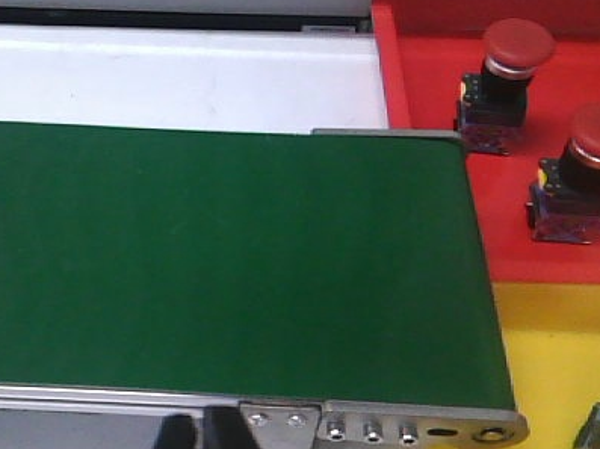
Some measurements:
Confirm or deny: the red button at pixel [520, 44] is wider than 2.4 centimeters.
yep
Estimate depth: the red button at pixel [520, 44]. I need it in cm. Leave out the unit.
41.0
